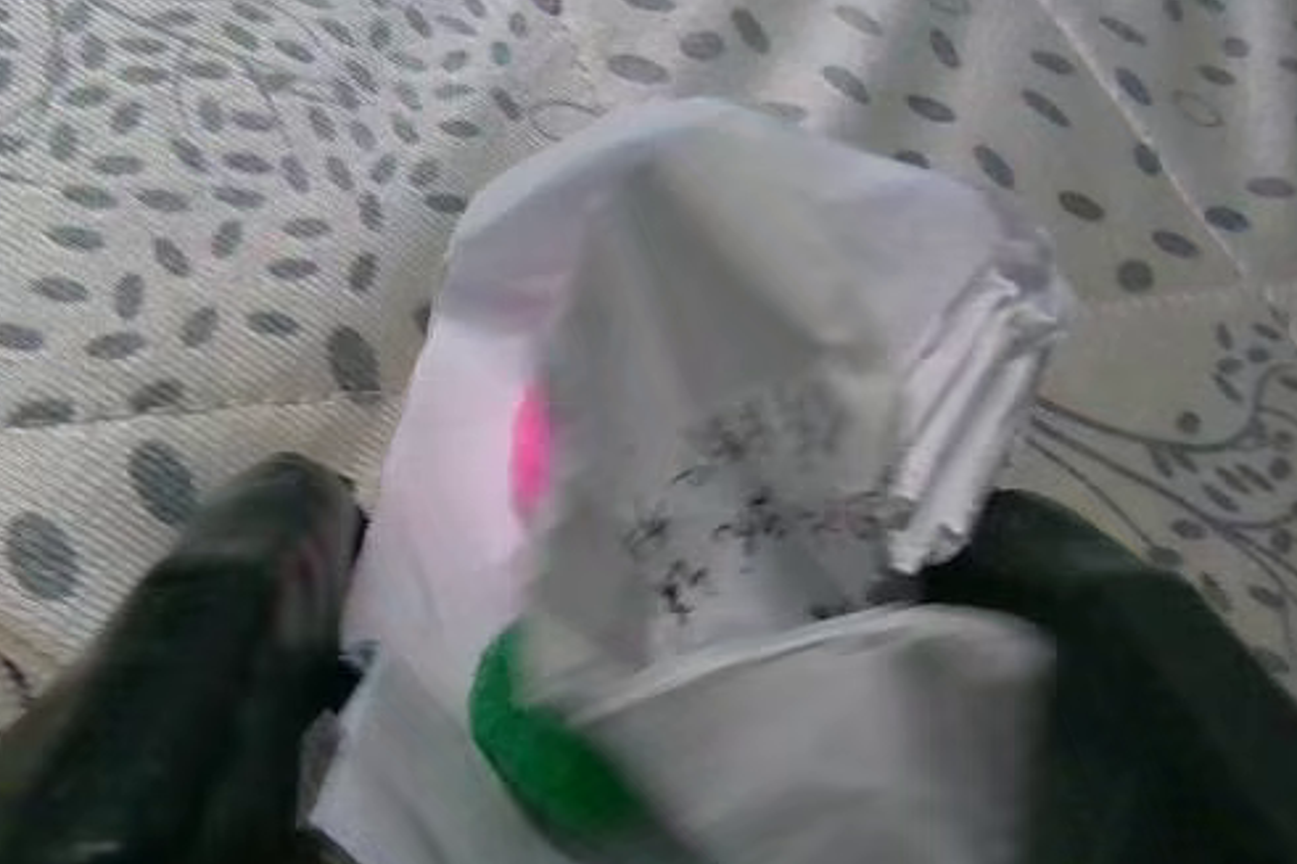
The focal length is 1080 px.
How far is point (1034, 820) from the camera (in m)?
0.070
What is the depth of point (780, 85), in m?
0.155
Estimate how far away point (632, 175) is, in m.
0.092
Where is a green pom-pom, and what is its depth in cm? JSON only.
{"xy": [553, 770], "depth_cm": 7.8}
